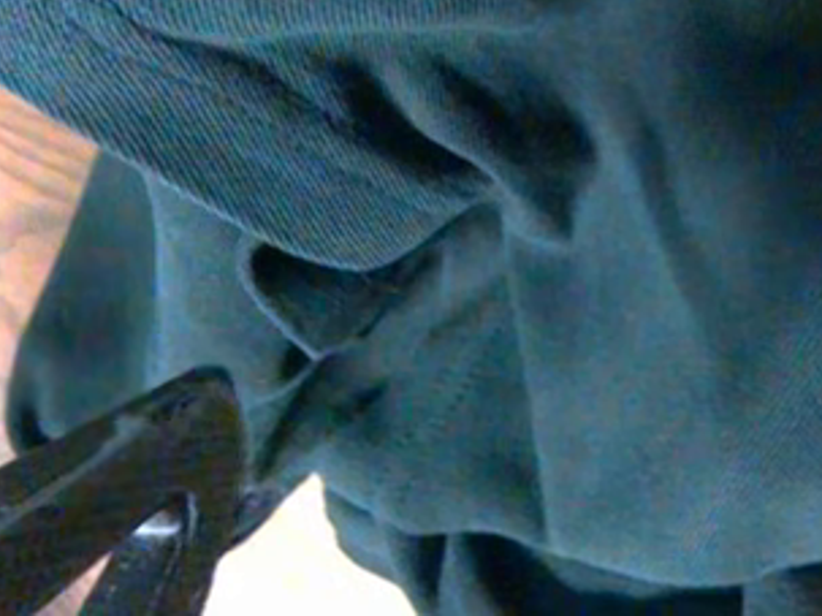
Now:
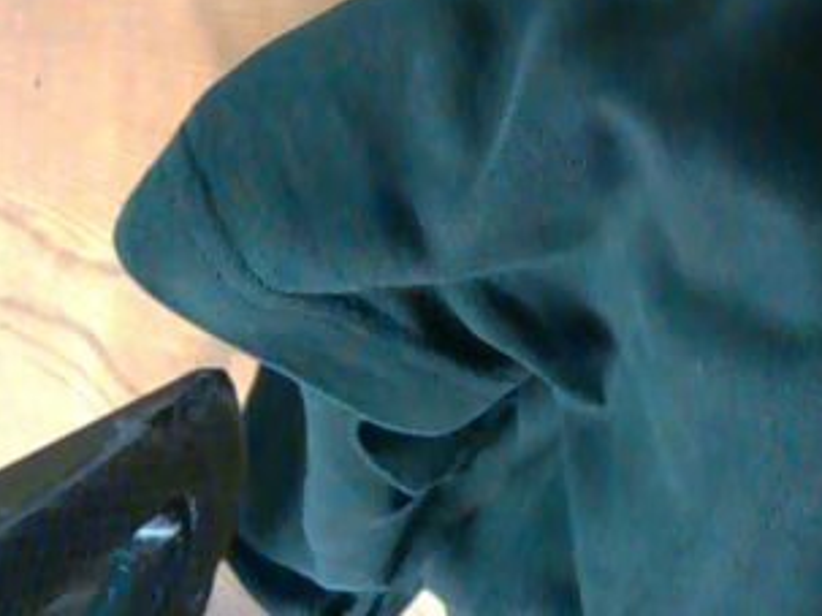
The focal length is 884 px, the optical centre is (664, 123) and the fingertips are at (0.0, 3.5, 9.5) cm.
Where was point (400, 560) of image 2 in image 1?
[275, 450]
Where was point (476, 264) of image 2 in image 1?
[451, 6]
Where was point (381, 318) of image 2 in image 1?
[291, 96]
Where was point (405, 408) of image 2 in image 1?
[324, 227]
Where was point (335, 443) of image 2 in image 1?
[209, 278]
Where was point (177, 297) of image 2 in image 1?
out of view
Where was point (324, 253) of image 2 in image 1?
out of view
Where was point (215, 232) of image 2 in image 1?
out of view
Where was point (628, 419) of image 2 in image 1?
[609, 254]
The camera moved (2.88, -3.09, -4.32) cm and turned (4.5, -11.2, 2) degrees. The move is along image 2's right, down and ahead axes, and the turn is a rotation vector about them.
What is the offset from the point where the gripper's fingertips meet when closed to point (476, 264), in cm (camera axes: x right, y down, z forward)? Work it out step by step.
Same point in image 1: (451, 6)
Lens distortion: small
Without the rotation = (451, 6) rotated by (-4.5, 11.2, -2) degrees = (626, 83)
Disparity in y = 83 - 264 = -181 px
Pixels from centre = 83 - 123 = -40 px
Depth = (focal length × move down - pixels from centre × move ahead) / disparity = (884 × (-3.09) - (-40) × (-4.32)) / (-181) = (-2731.56 - 172.8) / (-181) = -2904.36 / (-181) = 16.0 cm
Right of the camera = (x - centre x) × depth / focal length = (476 - 664) × 16.0 / 884 = -3.4 cm
Down from the camera = (y - centre y) × depth / focal length = (264 - 123) × 16.0 / 884 = 2.6 cm
Offset = (right, down, depth) - fingertips = (-3.4, 2.6, 16.0) - (0.0, 3.5, 9.5) = (-3.4, -0.9, 6.5) cm
Is that point where the fingertips would close? no
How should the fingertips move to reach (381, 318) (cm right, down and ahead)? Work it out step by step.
Same point in image 1: (291, 96)
Lens distortion: small
Without the rotation = (291, 96) rotated by (-4.5, 11.2, -2) degrees = (482, 175)
Disparity in y = 175 - 318 = -143 px
Pixels from centre = 175 - 123 = 52 px
Depth = (focal length × move down - pixels from centre × move ahead) / disparity = (884 × (-3.09) - 52 × (-4.32)) / (-143) = (-2731.56 - (-224.64)) / (-143) = -2506.92 / (-143) = 17.5 cm
Right of the camera = (x - centre x) × depth / focal length = (381 - 664) × 17.5 / 884 = -5.6 cm
Down from the camera = (y - centre y) × depth / focal length = (318 - 123) × 17.5 / 884 = 3.9 cm
Offset = (right, down, depth) - fingertips = (-5.6, 3.9, 17.5) - (0.0, 3.5, 9.5) = (-5.6, 0.4, 8.0) cm
Is that point where the fingertips would close? no
